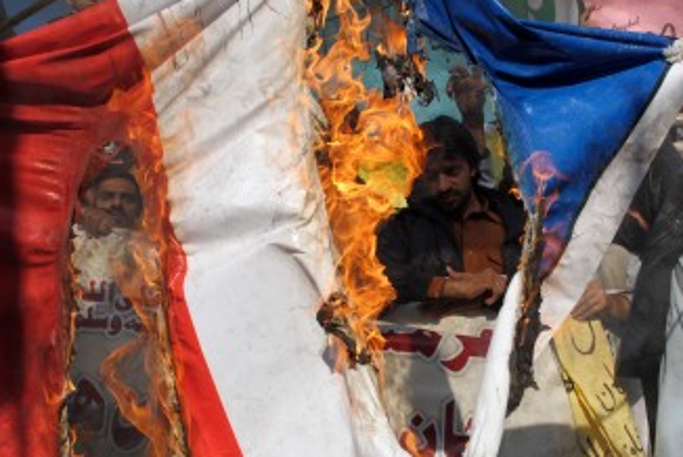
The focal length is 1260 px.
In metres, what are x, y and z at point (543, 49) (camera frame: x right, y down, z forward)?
(0.56, -0.50, 3.53)

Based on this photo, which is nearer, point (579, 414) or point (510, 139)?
point (510, 139)

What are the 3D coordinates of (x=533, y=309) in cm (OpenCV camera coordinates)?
(49, 21, 324)

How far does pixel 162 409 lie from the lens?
3.42 metres

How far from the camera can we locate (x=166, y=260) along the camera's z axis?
3524 millimetres

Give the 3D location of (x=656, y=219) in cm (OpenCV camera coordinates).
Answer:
(114, -3, 453)

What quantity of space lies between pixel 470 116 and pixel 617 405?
136 centimetres

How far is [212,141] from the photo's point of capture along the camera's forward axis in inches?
142

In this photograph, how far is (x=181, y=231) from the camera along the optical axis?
11.6ft

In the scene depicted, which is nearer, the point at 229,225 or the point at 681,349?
the point at 229,225

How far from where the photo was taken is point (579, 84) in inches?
138

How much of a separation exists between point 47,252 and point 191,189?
431 mm

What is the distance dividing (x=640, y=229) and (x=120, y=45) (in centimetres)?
202

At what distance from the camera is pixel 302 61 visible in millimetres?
3631

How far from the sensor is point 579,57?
349 centimetres

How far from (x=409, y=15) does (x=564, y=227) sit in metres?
0.83

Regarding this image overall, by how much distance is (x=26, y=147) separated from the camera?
353cm

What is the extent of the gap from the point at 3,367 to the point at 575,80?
5.72 ft

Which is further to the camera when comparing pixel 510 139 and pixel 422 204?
pixel 422 204

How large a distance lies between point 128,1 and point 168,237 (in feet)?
2.18

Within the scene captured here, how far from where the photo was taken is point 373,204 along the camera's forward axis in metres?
3.62
